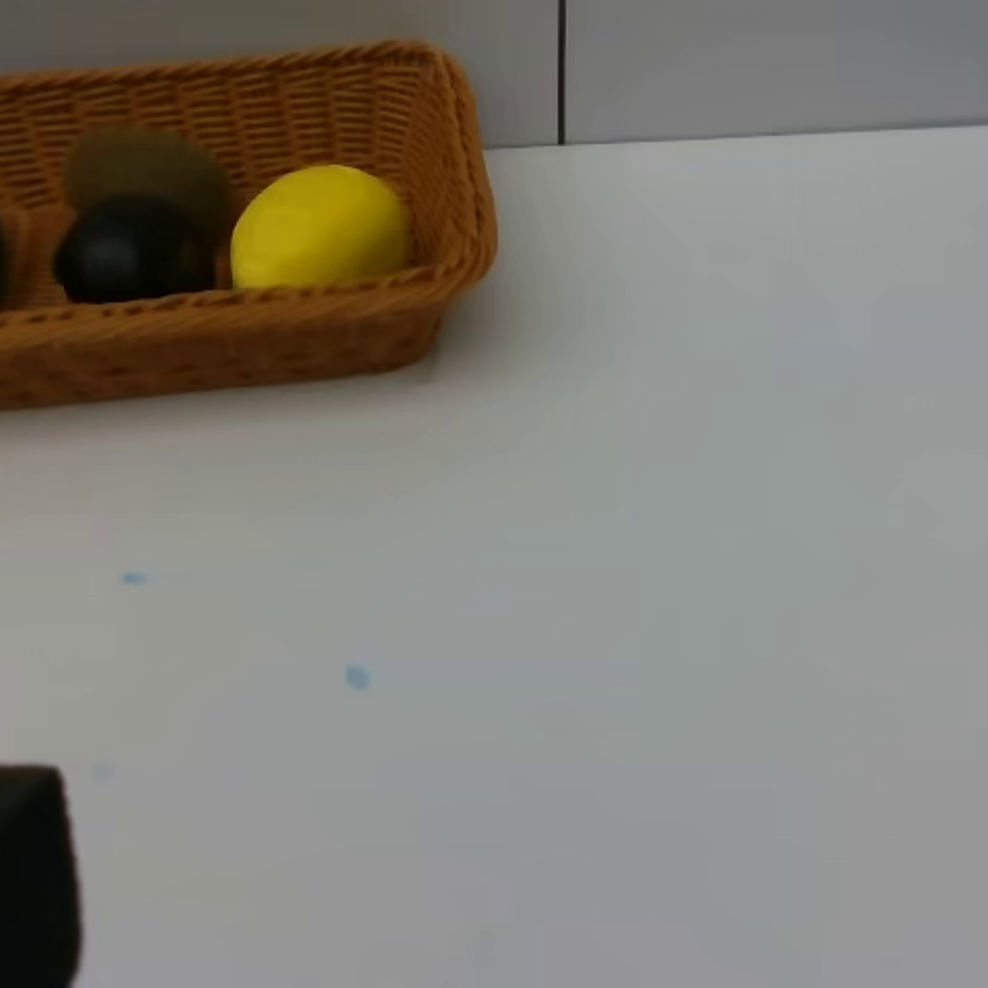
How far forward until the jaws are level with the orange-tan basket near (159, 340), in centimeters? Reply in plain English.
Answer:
In the gripper's forward direction, the gap from the tips to the orange-tan basket near (159, 340) measures 37.7 cm.
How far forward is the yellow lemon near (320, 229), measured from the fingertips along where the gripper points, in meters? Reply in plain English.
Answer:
Looking down the gripper's axis, the fingertips are behind the yellow lemon near (320, 229) by 0.421 m.
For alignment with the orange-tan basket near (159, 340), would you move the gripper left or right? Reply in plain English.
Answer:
Horizontally, the orange-tan basket near (159, 340) is offset from the gripper to the left.
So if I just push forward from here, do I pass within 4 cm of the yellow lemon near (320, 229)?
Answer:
No.
